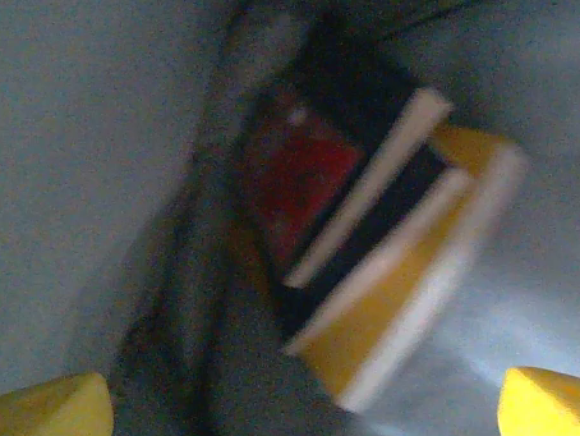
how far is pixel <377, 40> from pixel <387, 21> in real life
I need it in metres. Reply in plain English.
roughly 0.011 m
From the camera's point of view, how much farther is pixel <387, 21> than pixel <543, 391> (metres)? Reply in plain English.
I'd say 0.181 m.
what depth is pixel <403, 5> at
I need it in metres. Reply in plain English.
Close to 0.252 m.
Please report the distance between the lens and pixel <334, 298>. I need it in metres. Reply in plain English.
Roughly 0.200 m.
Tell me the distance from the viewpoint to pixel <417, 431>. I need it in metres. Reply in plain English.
Estimated at 0.202 m.
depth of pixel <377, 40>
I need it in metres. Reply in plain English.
The camera is 0.264 m from pixel <377, 40>.
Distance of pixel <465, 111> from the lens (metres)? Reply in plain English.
0.217 m.
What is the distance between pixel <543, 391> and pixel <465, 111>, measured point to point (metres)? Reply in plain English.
Best guess: 0.161 m.
